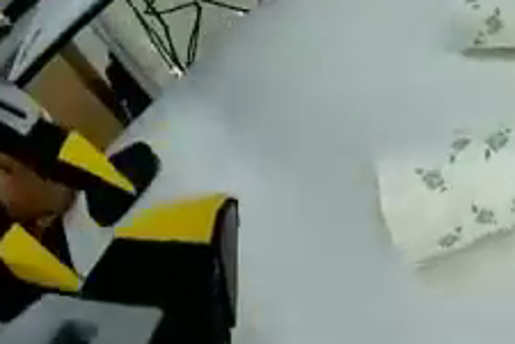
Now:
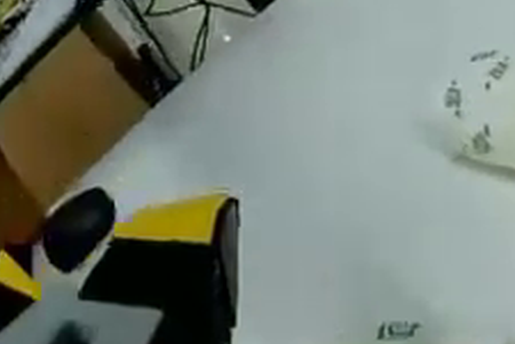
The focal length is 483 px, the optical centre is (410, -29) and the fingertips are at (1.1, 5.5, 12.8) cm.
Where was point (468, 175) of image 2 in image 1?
[478, 62]
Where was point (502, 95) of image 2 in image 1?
out of view
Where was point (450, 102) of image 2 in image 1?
[468, 0]
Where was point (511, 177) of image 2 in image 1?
[513, 58]
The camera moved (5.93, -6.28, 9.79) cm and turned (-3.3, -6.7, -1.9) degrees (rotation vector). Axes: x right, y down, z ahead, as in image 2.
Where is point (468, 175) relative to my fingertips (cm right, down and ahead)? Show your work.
In image 1: (478, 62)
Lens distortion: too large to triangulate
Depth by eye ≈ 25.9 cm
Right of the camera ≈ 3.3 cm
Down from the camera ≈ 11.7 cm
Offset = (right, down, depth) − fingertips = (3.3, 11.7, 25.9) − (1.1, 5.5, 12.8) = (2.2, 6.2, 13.1) cm
Between the fingers? no
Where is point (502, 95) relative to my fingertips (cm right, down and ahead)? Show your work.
In image 1: out of view, so can't triangulate
Depth by eye ≈ 24.3 cm
Right of the camera ≈ 4.8 cm
Down from the camera ≈ 6.4 cm
Offset = (right, down, depth) − fingertips = (4.8, 6.4, 24.3) − (1.1, 5.5, 12.8) = (3.7, 0.9, 11.5) cm
Between the fingers? no
